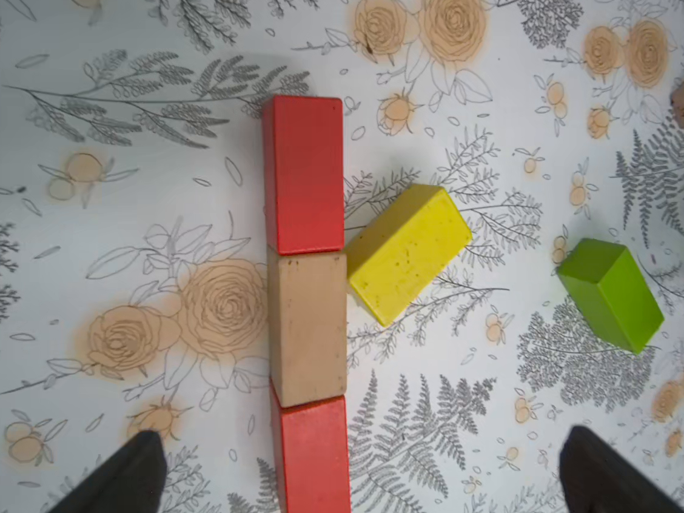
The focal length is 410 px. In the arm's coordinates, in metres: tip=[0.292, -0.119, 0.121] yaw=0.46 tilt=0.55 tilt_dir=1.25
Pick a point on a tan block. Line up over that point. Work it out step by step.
Tan block: pixel (308, 327)
Going straight down, the gripper lands at: (282, 334)
Gap right in the image ≈ 0.011 m
Gap up in the image ≈ 0.001 m
Image right, in the arm's axes = (cos(yaw), sin(yaw)) = (cos(0.46), sin(0.46)) = (0.896, 0.444)
Image up, in the arm's axes = (-sin(yaw), cos(yaw)) = (-0.444, 0.896)
Move = gap right × image right + gap up × image up = 0.011 × (0.896, 0.444) + 0.001 × (-0.444, 0.896) = (0.009, 0.006) m
Goal = tip + move = (0.292, -0.119) + (0.009, 0.006) = (0.301, -0.113) m
Distance to move = √(0.009² + 0.006²) = 0.011 m
Lined up already (within 0.02 m)? 0.011 < 0.02, so yes
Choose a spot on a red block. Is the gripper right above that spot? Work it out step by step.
Red block: pixel (304, 173)
Going straight down, the gripper lands at: (282, 334)
Gap right in the image ≈ 0.010 m
Gap up in the image ≈ 0.060 m
Image right, in the arm's axes = (cos(yaw), sin(yaw)) = (cos(0.46), sin(0.46)) = (0.896, 0.444)
Image up, in the arm's axes = (-sin(yaw), cos(yaw)) = (-0.444, 0.896)
Move = gap right × image right + gap up × image up = 0.010 × (0.896, 0.444) + 0.060 × (-0.444, 0.896) = (-0.018, 0.058) m
Goal = tip + move = (0.292, -0.119) + (-0.018, 0.058) = (0.274, -0.061) m
Distance to move = √((-0.018)² + 0.058²) = 0.061 m
Lined up (within 0.02 m)? 0.061 ≥ 0.02, so no
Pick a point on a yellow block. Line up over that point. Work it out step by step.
Yellow block: pixel (409, 252)
Going straight down, the gripper lands at: (282, 334)
Gap right in the image ≈ 0.056 m
Gap up in the image ≈ 0.028 m
Image right, in the arm's axes = (cos(yaw), sin(yaw)) = (cos(0.46), sin(0.46)) = (0.896, 0.444)
Image up, in the arm's axes = (-sin(yaw), cos(yaw)) = (-0.444, 0.896)
Move = gap right × image right + gap up × image up = 0.056 × (0.896, 0.444) + 0.028 × (-0.444, 0.896) = (0.038, 0.050) m
Goal = tip + move = (0.292, -0.119) + (0.038, 0.050) = (0.330, -0.069) m
Distance to move = √(0.038² + 0.050²) = 0.063 m
Lined up already (within 0.02 m)? 0.063 ≥ 0.02, so no
